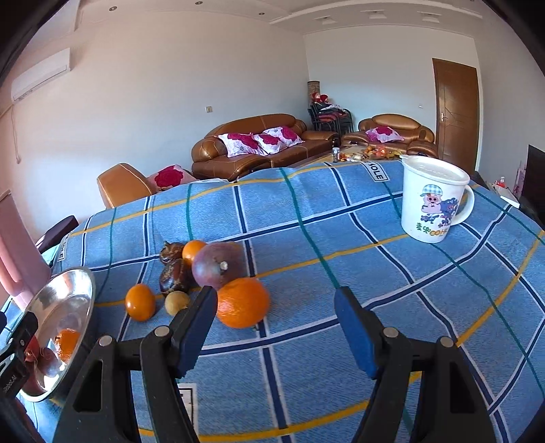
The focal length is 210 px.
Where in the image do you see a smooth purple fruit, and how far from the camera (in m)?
[218,265], 0.186 m

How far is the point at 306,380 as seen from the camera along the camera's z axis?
125 mm

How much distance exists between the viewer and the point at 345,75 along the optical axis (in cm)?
303.9

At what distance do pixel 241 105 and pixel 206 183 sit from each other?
303.0 cm

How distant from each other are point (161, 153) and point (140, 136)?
1.173 feet

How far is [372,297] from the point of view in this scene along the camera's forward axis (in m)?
0.176

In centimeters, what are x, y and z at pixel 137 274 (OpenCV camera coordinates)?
(-19.5, 5.6, 24.7)

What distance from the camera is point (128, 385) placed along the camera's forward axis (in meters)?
0.050

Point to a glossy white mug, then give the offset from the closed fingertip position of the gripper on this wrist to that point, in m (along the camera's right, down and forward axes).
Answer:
(433, 201), offset (0.185, -0.076, 0.064)

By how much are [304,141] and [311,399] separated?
10.497 ft

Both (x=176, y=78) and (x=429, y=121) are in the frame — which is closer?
(x=176, y=78)

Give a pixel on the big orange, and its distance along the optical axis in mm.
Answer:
[243, 302], 156 mm

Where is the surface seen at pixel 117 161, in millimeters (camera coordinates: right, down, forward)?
(-1735, -803, 1714)

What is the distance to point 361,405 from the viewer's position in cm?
9.8

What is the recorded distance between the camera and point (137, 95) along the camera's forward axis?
1.589 meters

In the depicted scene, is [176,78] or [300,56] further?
[300,56]

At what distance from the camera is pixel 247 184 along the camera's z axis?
11.94 inches

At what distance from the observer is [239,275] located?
0.199 m

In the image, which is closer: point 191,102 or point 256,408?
point 256,408

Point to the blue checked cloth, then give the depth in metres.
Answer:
(341, 239), 0.260 metres

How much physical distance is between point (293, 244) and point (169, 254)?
16.3cm
